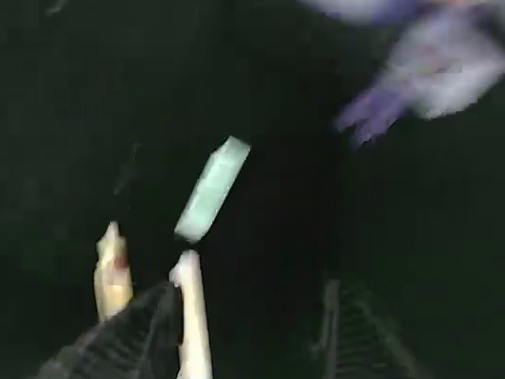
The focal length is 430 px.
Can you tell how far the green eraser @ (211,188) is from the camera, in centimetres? 25.9 cm
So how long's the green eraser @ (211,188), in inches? 2.8 in
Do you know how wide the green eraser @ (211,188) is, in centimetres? 2.1 cm
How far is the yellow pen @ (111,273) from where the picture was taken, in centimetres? 23.9 cm
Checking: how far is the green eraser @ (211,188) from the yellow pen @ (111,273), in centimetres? 7.7 cm
